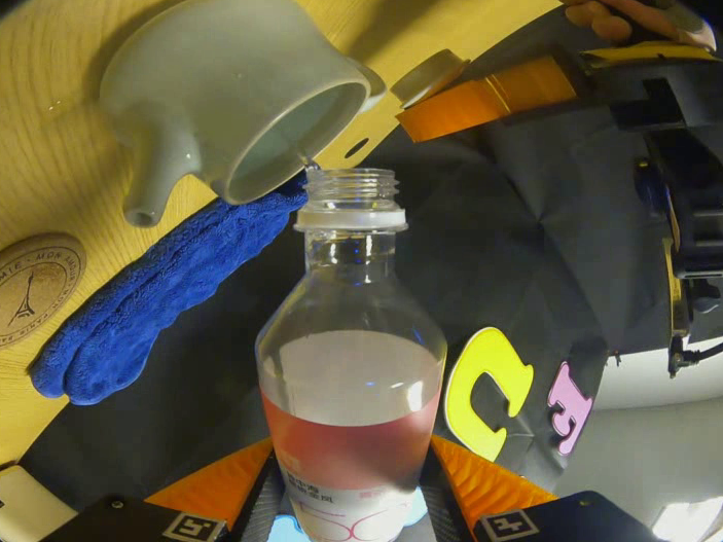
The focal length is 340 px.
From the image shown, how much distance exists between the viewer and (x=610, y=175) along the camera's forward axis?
725mm

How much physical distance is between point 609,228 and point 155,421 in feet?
3.771

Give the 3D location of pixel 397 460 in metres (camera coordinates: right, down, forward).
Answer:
(0.011, 0.063, 0.083)

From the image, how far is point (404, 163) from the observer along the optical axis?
66.4 cm

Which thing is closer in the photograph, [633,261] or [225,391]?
[225,391]

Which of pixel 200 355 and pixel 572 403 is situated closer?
pixel 200 355

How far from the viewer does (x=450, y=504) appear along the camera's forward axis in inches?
2.82

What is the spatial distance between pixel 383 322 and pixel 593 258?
3.168ft

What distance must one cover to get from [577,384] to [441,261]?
73.4 centimetres

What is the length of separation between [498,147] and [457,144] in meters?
0.106

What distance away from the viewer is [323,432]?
0.076m

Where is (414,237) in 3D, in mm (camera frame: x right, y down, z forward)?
(113, -82, 692)

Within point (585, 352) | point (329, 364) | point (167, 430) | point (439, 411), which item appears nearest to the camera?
point (329, 364)

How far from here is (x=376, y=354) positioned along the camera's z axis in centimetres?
7.7

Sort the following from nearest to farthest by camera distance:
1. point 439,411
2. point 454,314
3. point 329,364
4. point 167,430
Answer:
1. point 329,364
2. point 167,430
3. point 439,411
4. point 454,314

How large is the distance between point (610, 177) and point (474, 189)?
1.586 feet

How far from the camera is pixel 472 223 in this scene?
2.324 feet

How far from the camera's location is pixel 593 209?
74.3 cm

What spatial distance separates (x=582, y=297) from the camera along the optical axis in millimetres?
814

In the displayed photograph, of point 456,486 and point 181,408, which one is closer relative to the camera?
point 456,486

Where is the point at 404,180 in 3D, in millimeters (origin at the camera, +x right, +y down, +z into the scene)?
(91, -215, 670)

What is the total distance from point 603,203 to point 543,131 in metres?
0.291

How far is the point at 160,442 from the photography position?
341 mm
